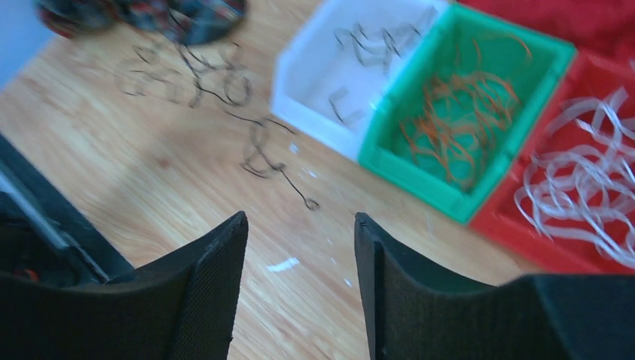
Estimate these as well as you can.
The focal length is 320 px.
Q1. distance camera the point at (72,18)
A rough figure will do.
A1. 48 centimetres.

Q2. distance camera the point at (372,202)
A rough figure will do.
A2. 35 centimetres.

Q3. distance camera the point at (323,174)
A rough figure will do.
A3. 37 centimetres.

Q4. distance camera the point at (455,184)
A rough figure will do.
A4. 32 centimetres.

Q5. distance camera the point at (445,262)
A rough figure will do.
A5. 32 centimetres.

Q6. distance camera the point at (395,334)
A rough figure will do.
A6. 7 centimetres.

